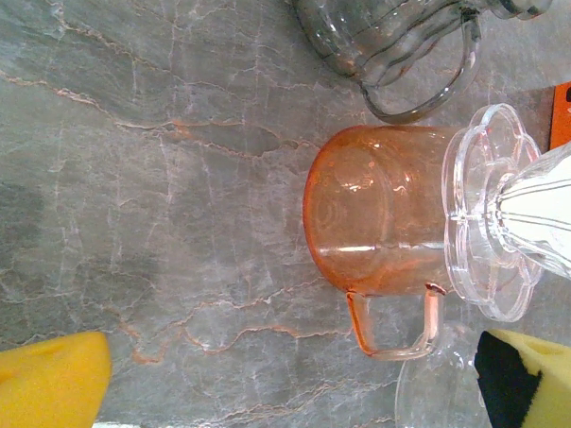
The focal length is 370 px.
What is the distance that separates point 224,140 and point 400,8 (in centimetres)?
10.3

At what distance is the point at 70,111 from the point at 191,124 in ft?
0.164

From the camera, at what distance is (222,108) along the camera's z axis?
0.184m

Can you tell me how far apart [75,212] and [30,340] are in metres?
0.049

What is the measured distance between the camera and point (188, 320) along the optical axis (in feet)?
0.563

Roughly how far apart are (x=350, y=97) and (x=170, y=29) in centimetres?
11.9

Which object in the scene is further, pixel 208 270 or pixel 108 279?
pixel 208 270

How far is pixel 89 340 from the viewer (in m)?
0.087

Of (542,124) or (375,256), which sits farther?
(542,124)

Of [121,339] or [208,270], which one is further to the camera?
[208,270]

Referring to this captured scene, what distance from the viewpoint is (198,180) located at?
6.91 inches

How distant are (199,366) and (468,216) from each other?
0.445 feet

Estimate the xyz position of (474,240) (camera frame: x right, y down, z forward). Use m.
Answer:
(0.074, 0.010, 0.146)

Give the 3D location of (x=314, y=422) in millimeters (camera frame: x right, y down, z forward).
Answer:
(17, 123, 218)

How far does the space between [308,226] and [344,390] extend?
0.110 meters

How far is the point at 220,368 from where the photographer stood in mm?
181

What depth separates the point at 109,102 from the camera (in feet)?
0.498

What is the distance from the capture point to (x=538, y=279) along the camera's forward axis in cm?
18.6

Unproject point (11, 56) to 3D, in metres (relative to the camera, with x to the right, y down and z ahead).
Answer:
(-0.098, -0.057, 0.132)

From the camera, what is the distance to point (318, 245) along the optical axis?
20.3cm

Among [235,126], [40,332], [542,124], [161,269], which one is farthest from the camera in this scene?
[542,124]

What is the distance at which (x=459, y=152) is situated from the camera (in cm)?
14.3

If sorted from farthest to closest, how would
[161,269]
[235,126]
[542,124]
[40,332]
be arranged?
[542,124] > [235,126] > [161,269] > [40,332]
